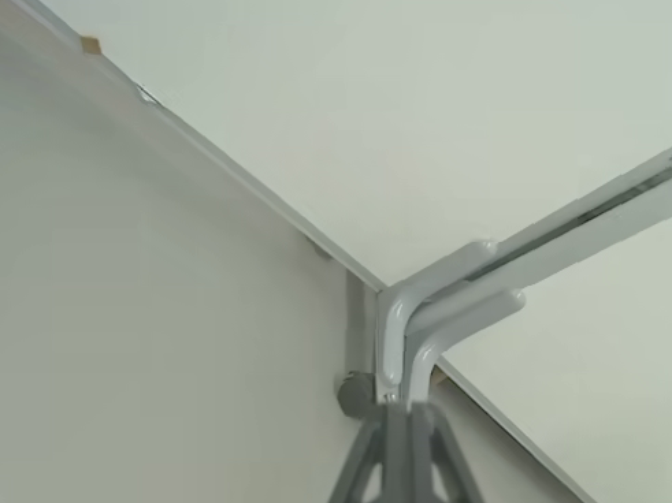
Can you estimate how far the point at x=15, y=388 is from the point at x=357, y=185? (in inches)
~20 in
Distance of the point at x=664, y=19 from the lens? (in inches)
~29 in
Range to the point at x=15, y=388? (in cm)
~56 cm
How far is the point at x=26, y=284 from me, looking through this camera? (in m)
~0.62 m
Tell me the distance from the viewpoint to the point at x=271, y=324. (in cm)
~85 cm
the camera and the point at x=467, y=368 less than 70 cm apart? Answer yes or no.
no
